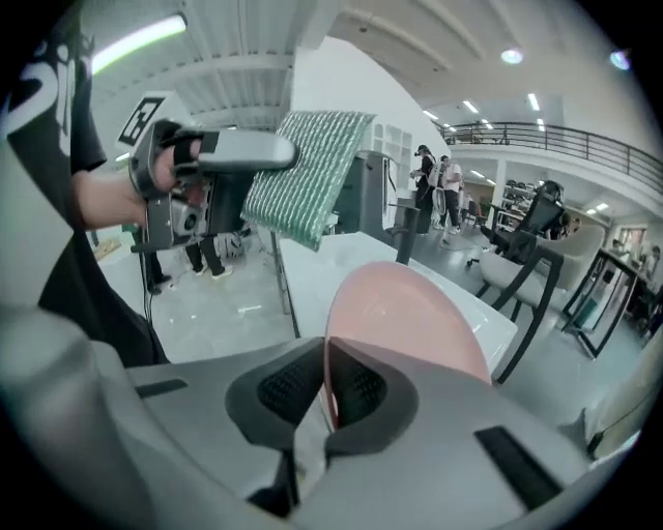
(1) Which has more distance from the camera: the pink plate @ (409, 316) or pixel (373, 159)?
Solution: pixel (373, 159)
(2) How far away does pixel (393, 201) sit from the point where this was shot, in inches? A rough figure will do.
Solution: 61in
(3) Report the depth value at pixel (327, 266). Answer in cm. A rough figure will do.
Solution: 47cm
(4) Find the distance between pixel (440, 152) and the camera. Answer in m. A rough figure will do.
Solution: 2.71m
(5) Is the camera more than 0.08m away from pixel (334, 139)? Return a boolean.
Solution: true
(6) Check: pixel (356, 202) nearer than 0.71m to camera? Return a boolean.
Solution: false
